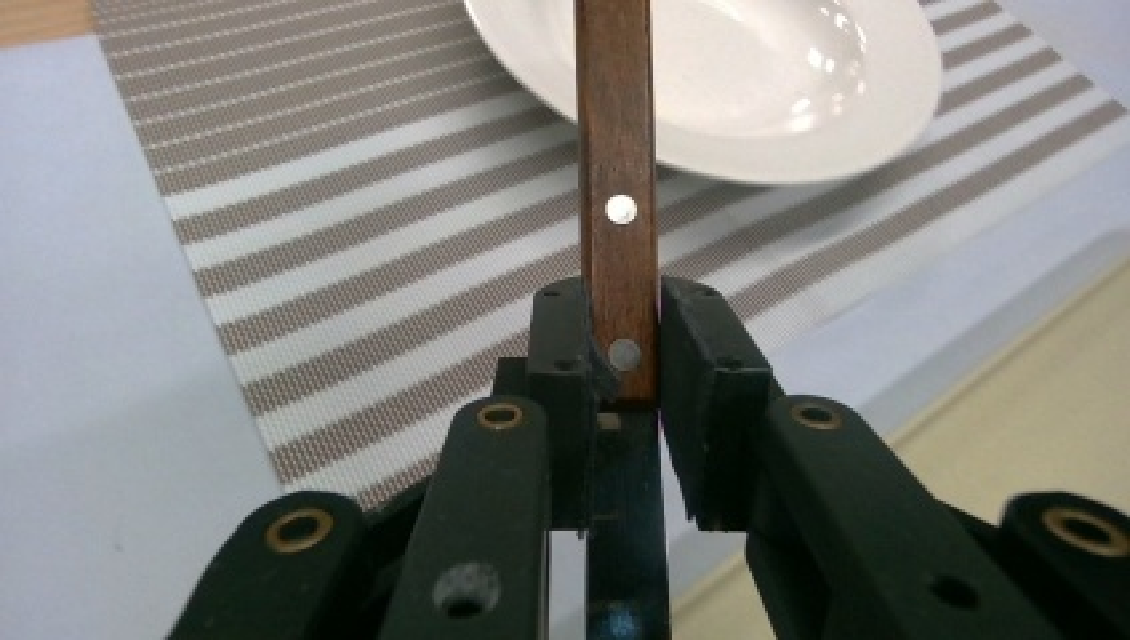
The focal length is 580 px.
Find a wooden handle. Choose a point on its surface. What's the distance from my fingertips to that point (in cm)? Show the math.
Where the fingertips would meet: at (616, 330), depth ≈ 11.2 cm
Wooden handle: at (632, 326), depth ≈ 9.9 cm
Ahead = object depth − fingertip depth = 9.9 − 11.2 = -1.3 cm
Right of the fingertips ≈ 0.2 cm
Down from the fingertips ≈ -0.1 cm
Total distance = √(ahead² + right² + down²) = √((-1.3)² + 0.2² + (-0.1)²) = 1.3 cm
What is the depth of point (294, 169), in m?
0.216
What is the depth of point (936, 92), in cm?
24.2
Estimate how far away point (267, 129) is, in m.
0.223
